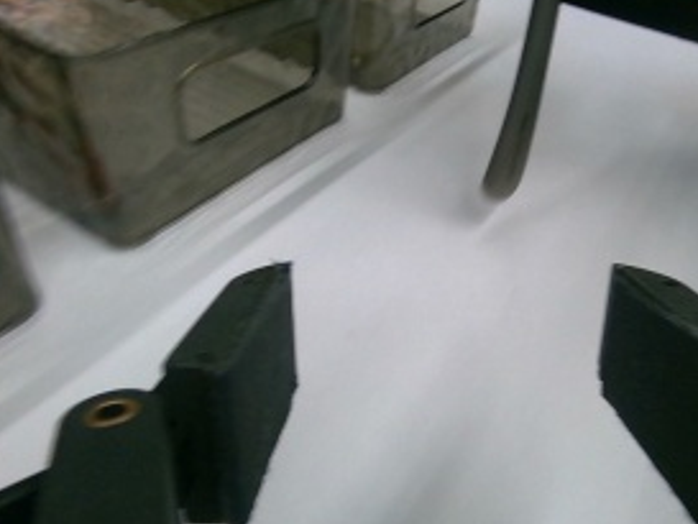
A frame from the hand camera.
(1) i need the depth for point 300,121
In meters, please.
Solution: I'd estimate 0.277 meters.
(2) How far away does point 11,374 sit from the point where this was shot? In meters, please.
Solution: About 0.181 meters from the camera.
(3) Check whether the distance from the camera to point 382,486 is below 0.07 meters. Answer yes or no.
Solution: No.
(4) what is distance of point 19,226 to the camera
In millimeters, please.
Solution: It's about 230 millimeters away.
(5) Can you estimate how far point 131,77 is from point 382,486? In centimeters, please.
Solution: My estimate is 15.0 centimeters.
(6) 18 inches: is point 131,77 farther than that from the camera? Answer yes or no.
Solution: No.
